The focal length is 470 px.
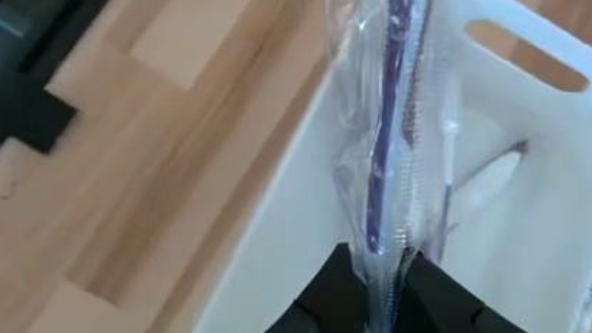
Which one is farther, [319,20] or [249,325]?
[319,20]

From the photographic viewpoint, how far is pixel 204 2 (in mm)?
236

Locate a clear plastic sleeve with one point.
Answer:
[378,110]

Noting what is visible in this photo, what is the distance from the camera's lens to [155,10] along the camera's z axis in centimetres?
23.3

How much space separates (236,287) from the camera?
0.703 ft

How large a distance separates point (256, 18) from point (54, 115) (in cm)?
10.4

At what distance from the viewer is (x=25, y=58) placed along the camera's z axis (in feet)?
0.730

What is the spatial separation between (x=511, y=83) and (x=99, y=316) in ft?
0.740

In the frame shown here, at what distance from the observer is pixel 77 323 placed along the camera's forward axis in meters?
0.213

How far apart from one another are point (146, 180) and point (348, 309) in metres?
0.171

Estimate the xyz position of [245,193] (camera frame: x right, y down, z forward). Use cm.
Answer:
(-2.4, 1.3, 22.7)

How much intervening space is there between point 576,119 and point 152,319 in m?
0.225

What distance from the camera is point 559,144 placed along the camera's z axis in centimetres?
23.3

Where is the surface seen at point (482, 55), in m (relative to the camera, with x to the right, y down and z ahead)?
(0.096, -0.057, 0.235)

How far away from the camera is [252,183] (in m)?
0.228

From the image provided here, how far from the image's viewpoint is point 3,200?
0.217 m

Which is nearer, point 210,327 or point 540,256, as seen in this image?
point 210,327
